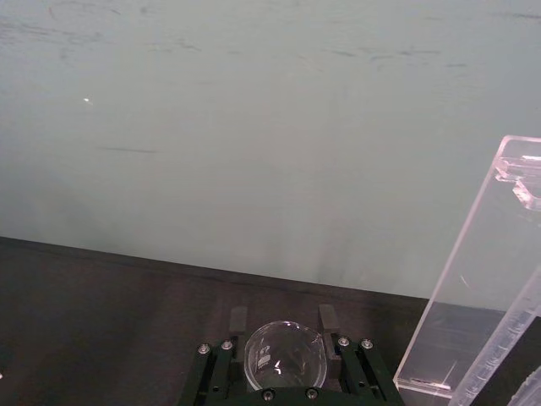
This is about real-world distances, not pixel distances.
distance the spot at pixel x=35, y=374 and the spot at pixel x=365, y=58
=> Looks like 468mm.
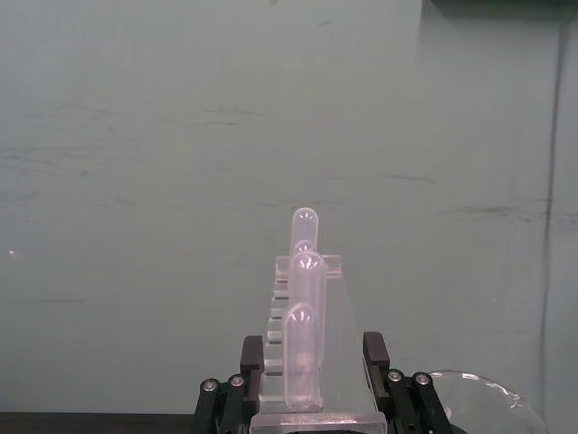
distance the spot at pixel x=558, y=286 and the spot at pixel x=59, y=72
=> Looks like 865mm.
